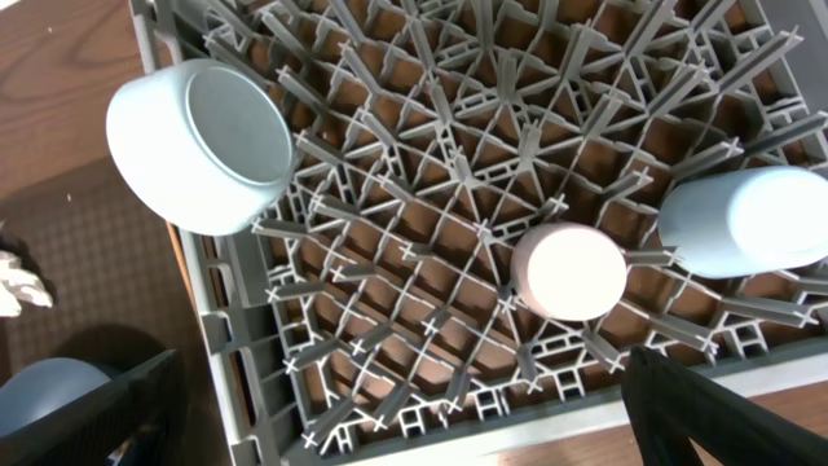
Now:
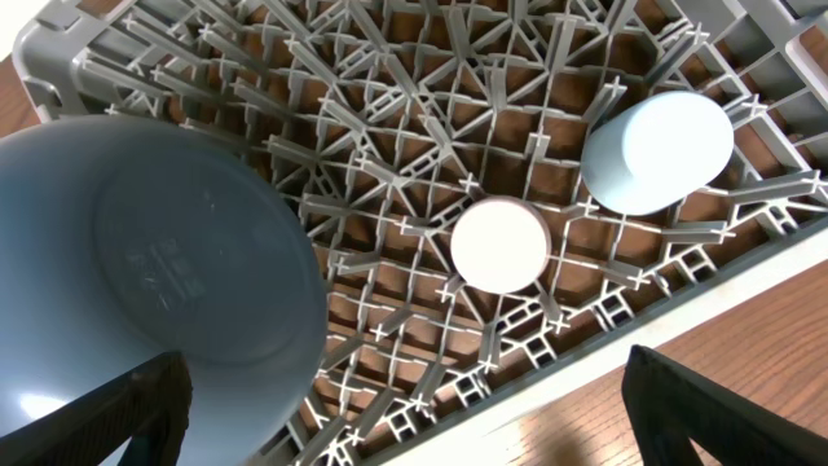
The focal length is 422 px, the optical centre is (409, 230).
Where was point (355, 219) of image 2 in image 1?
[415, 208]
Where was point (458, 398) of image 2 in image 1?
[475, 409]
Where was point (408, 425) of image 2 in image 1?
[417, 423]
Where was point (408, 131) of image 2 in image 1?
[493, 135]
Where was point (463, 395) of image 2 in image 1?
[481, 408]
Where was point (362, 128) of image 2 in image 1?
[447, 121]
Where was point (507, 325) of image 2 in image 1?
[543, 351]
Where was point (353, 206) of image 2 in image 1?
[418, 195]
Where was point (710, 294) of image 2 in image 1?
[759, 372]
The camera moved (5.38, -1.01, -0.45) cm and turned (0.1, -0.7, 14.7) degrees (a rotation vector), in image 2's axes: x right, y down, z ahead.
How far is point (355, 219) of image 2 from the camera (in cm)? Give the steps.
Match in image 1: (415, 208)
Lens distortion: small
With the camera's turn undone = (415, 208) rotated by (-0.1, 0.7, -14.7) degrees = (414, 207)
Parallax in x = 414 − 355 = 59 px
Pixels from centre = 414 − 409 = 5 px
Depth = (focal length × move right − pixels from centre × move ahead) / parallax = (422 × 5.38 − 5 × (-0.45)) / 59 = (2270.36 − (-2.25)) / 59 = 2272.61 / 59 = 38.5 cm
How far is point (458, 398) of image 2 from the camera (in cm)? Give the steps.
Match in image 1: (475, 409)
Lens distortion: small
With the camera's turn undone = (475, 409) rotated by (-0.1, 0.7, -14.7) degrees = (524, 387)
Parallax in x = 524 − 458 = 66 px
Pixels from centre = 524 − 409 = 115 px
Depth = (focal length × move right − pixels from centre × move ahead) / parallax = (422 × 5.38 − 115 × (-0.45)) / 66 = (2270.36 − (-51.75)) / 66 = 2322.11 / 66 = 35.2 cm
